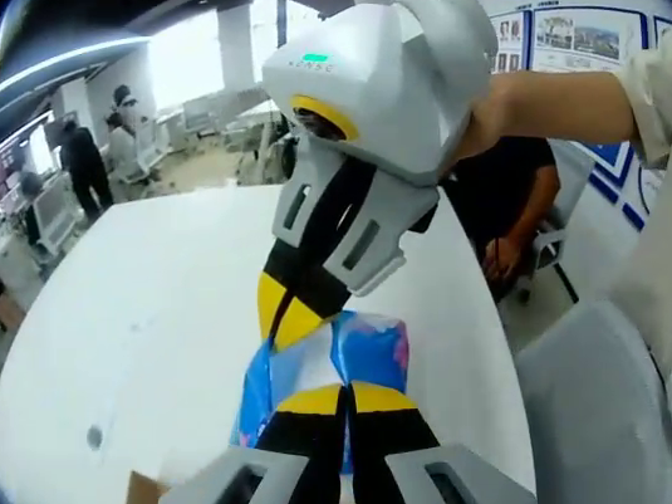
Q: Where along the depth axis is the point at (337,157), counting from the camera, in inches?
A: 5.2
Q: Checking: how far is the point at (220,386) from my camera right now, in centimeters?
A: 28.5
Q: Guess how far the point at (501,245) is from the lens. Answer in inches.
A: 28.9
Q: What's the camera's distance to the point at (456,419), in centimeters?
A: 23.9
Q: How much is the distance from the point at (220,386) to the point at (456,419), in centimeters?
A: 29.3
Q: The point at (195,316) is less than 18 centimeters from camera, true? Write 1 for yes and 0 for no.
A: 0
